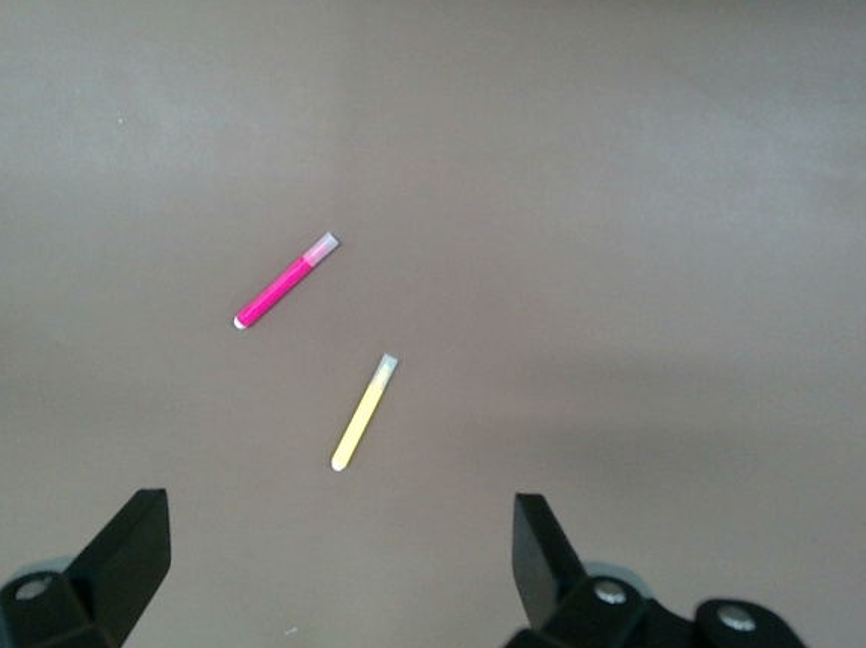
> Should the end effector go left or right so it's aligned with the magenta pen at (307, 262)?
left
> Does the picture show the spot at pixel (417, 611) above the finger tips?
no
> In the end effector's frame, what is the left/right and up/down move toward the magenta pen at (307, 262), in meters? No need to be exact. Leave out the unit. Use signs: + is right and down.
(-0.06, -0.04)
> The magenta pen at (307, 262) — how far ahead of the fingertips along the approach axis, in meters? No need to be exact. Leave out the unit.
0.43
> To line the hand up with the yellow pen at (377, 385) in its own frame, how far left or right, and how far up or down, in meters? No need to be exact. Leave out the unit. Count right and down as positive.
(0.01, 0.09)
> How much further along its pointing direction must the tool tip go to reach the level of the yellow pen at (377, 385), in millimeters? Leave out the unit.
432
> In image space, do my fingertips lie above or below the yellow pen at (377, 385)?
below
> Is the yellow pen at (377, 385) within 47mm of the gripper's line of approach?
no
